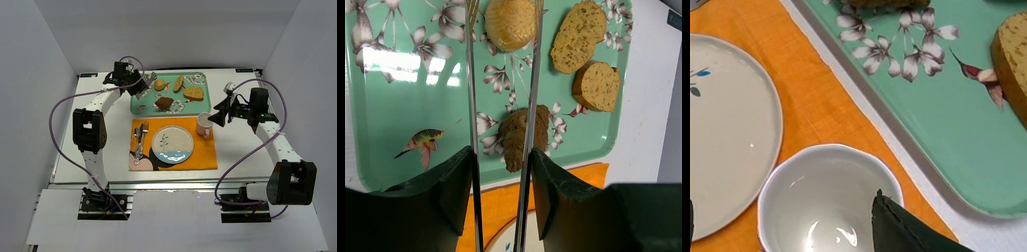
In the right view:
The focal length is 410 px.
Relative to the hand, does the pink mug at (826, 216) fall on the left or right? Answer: Right.
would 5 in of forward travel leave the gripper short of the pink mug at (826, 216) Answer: No.
